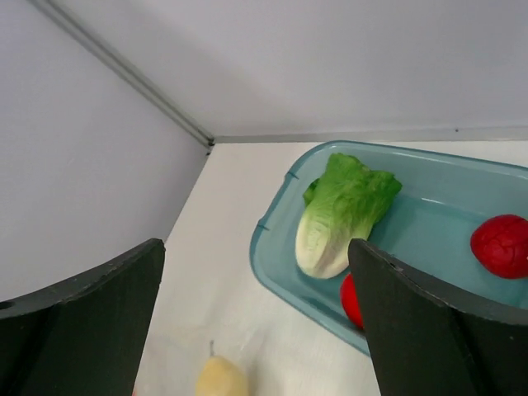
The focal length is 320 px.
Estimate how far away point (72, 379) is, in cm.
7.6
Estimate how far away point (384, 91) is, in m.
0.485
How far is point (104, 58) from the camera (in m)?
0.689
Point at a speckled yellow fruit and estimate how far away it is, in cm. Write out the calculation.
Position in the image: (220, 379)
Endpoints: (200, 375), (245, 375)
Apparent size = 245 - 200 = 45 px
True size ~ 6.3 cm
Depth = focal length * true size / apparent size = 320 * 6.3 / 45 = 44.8 cm
